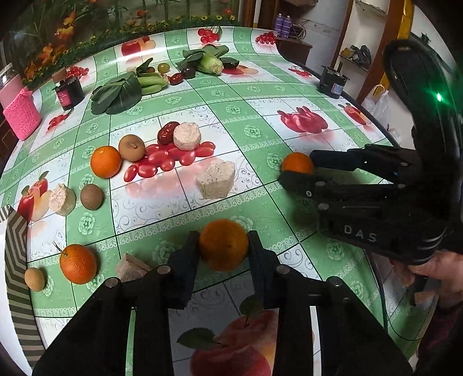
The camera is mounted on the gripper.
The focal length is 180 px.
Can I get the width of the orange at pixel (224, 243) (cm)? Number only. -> 2.9
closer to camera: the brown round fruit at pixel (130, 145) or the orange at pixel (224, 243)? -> orange
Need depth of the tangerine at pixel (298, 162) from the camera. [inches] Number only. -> 5.8
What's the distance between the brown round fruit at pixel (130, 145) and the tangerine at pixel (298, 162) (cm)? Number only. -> 15.2
